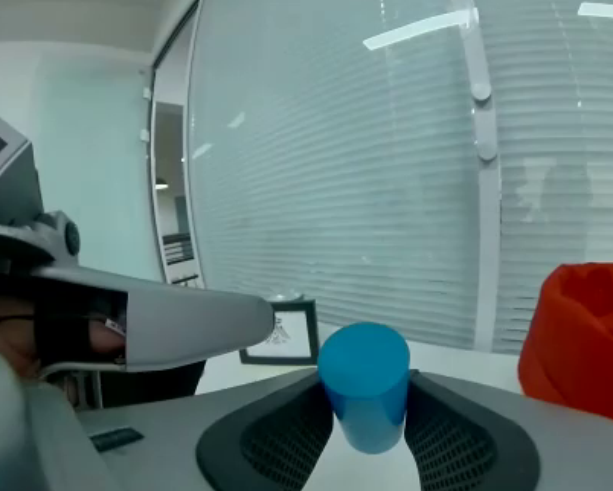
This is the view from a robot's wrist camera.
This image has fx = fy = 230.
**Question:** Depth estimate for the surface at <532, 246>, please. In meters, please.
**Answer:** 0.237 m

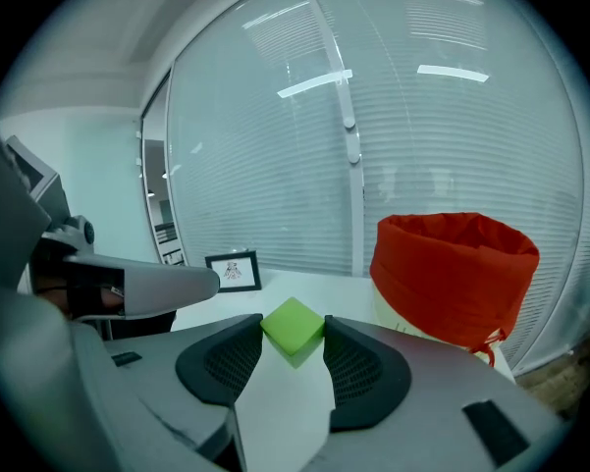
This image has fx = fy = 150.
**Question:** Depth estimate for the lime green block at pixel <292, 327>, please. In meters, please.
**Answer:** 0.081 m

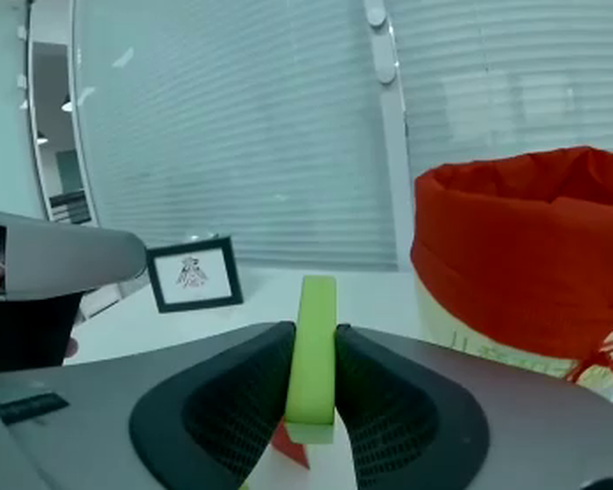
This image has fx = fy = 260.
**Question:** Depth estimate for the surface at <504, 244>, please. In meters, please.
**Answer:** 0.096 m

